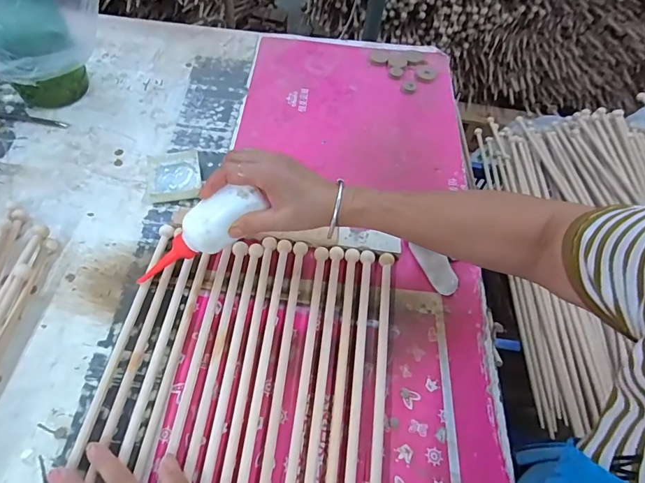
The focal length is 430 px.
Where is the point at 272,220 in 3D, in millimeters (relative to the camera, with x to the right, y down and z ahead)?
(-52, -22, 444)

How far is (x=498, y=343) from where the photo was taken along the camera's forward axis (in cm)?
76.9

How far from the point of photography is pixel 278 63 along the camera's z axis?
2.456 ft

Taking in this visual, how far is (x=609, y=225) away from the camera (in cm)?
34.0

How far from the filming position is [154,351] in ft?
1.51

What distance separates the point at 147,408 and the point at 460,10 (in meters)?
1.37

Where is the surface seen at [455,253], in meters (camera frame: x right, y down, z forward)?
(0.138, 0.012, 0.451)

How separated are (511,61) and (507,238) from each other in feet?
4.03

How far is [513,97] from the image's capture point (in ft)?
4.87

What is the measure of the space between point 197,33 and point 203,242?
1.703 ft

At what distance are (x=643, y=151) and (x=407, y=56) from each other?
1.926 ft

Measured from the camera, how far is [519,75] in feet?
4.75

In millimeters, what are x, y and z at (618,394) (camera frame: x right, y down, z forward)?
(205, 106, 304)

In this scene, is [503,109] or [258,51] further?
[503,109]

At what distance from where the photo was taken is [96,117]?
0.65 m

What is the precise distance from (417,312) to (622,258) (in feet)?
0.78

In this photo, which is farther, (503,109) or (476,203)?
(503,109)

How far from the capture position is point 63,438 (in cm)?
40.8

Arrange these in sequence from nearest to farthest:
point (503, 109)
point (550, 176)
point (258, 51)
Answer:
point (258, 51) < point (550, 176) < point (503, 109)

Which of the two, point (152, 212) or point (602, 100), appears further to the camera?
point (602, 100)

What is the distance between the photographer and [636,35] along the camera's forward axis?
1342mm

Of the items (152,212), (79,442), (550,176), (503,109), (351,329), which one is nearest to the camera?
(79,442)

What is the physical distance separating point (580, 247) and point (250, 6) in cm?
159.4
